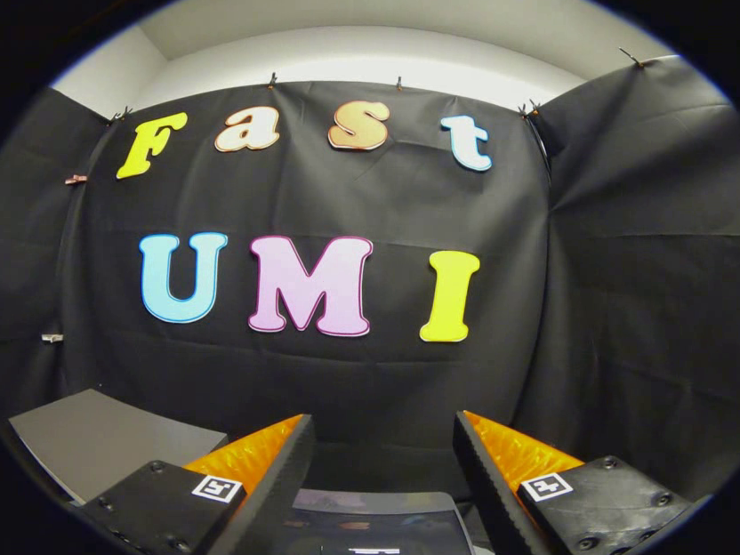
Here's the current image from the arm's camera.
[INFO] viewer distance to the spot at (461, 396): 81 cm
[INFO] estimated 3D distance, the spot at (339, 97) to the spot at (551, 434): 147 cm
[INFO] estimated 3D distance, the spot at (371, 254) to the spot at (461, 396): 57 cm
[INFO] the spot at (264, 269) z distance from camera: 80 cm
